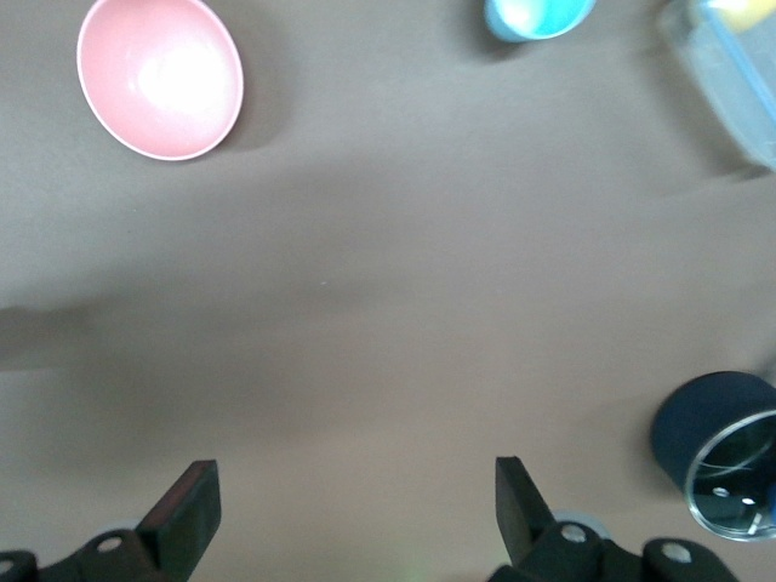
lateral offset of the blue cup at (505,18) from the gripper fingers? In centimetres, please. Answer: 10.4 cm to the right, approximately.
How far does the hand need to go straight ahead to be even with the blue cup at (505,18)? In centimetres, please. Answer: Around 23.9 cm to go.
